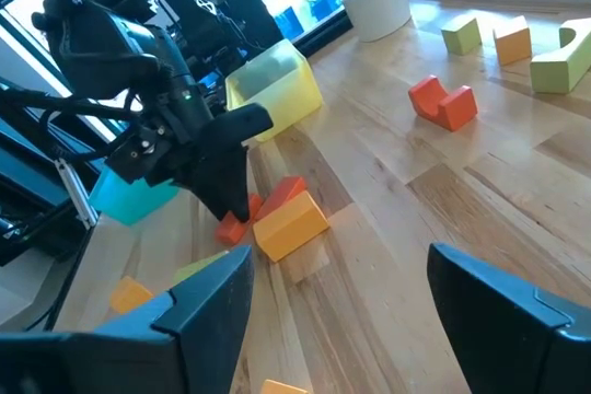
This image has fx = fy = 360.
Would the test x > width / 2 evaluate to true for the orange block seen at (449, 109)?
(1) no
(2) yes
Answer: (2)
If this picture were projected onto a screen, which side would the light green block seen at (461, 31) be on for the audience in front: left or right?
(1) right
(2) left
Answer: (1)
